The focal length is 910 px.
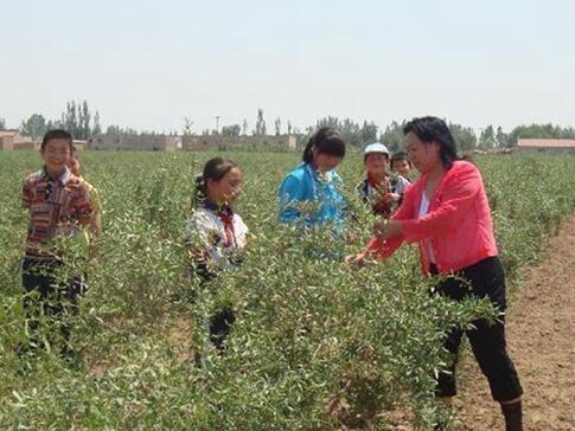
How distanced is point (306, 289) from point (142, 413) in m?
1.08

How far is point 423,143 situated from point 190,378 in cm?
225

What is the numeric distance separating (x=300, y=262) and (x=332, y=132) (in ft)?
5.78

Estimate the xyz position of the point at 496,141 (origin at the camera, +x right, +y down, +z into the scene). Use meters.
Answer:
(5.44, -1.93, 23.83)

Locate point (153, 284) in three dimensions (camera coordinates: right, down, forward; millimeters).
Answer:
(-556, 288, 3802)

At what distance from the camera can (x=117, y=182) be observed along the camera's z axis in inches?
563

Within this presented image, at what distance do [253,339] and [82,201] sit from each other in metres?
2.78

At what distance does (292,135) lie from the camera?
69.3 meters

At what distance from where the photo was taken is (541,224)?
50.6ft

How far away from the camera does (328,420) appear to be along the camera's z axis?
13.1ft

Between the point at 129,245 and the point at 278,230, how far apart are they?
68 centimetres

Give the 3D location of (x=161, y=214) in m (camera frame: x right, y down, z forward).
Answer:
(-1.40, -0.01, 10.22)

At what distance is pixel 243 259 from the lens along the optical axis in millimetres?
4274

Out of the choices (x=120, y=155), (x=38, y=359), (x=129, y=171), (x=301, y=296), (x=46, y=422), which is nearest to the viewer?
(x=46, y=422)

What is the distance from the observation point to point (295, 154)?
45275 mm

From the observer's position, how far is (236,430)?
319 centimetres

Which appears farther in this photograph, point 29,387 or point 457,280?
point 457,280

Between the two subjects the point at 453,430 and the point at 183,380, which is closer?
the point at 183,380

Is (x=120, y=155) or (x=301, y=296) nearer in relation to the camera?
(x=301, y=296)

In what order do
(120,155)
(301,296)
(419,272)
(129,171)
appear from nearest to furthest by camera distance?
(301,296), (419,272), (129,171), (120,155)

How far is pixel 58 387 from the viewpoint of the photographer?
2727 millimetres

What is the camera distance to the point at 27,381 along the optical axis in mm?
3001

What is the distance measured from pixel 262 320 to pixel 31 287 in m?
2.62
